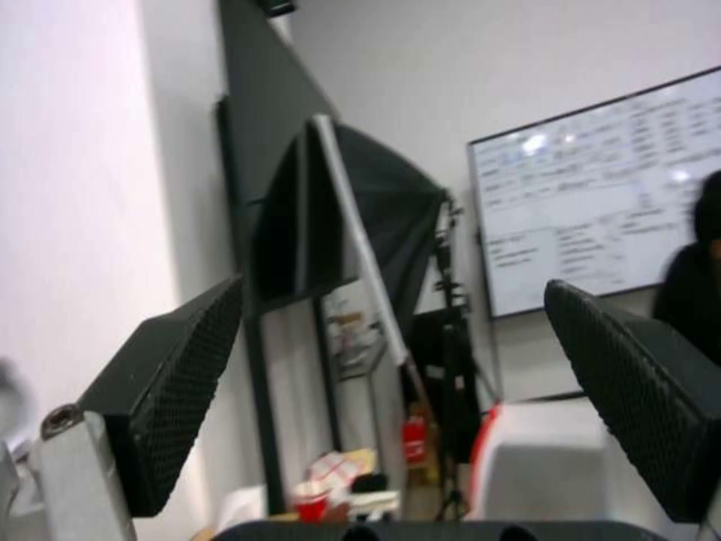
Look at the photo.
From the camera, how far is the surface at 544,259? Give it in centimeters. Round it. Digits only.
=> 234
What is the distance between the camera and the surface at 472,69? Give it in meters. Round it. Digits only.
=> 2.56
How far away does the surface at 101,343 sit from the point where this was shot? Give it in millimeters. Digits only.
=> 849
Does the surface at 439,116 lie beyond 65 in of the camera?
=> Yes.
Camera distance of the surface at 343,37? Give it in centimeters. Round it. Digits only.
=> 277
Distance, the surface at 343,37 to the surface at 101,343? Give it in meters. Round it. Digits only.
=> 2.46
